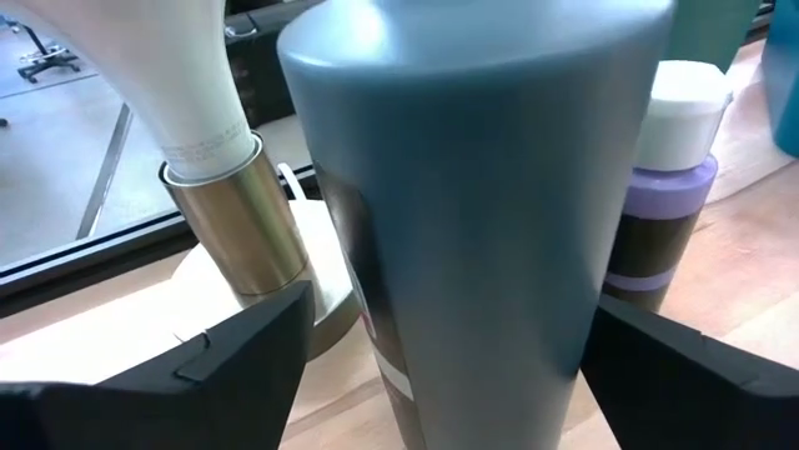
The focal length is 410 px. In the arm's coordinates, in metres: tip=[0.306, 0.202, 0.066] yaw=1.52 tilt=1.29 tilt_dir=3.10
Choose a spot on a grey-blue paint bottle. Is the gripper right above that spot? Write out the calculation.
Grey-blue paint bottle: at (475, 188)
Going straight down, the gripper lands at: (442, 418)
Gap right in the image ≈ 0.002 m
Gap up in the image ≈ -0.033 m, after correcting for the viewing angle (in raw pixels, the point is above the landing spot)
Image right, in the arm's axes = (cos(yaw), sin(yaw)) = (cos(1.52), sin(1.52)) = (0.051, 0.999)
Image up, in the arm's axes = (-sin(yaw), cos(yaw)) = (-0.999, 0.051)
Move = gap right × image right + gap up × image up = 0.002 × (0.051, 0.999) + (-0.033) × (-0.999, 0.051) = (0.033, 0.000) m
New position = tip + move = (0.306, 0.202) + (0.033, 0.000) = (0.339, 0.202) m
Distance to move = √(0.033² + 0.000²) = 0.033 m
Lined up (within 0.02 m)? 0.033 ≥ 0.02, so no
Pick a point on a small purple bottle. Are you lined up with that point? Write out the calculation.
Small purple bottle: at (668, 188)
Going straight down, the gripper lands at: (442, 418)
Gap right in the image ≈ 0.065 m
Gap up in the image ≈ 0.019 m
Image right, in the arm's axes = (cos(yaw), sin(yaw)) = (cos(1.52), sin(1.52)) = (0.051, 0.999)
Image up, in the arm's axes = (-sin(yaw), cos(yaw)) = (-0.999, 0.051)
Move = gap right × image right + gap up × image up = 0.065 × (0.051, 0.999) + 0.019 × (-0.999, 0.051) = (-0.016, 0.066) m
New position = tip + move = (0.306, 0.202) + (-0.016, 0.066) = (0.290, 0.268) m
Distance to move = √((-0.016)² + 0.066²) = 0.068 m
Lined up (within 0.02 m)? 0.068 ≥ 0.02, so no
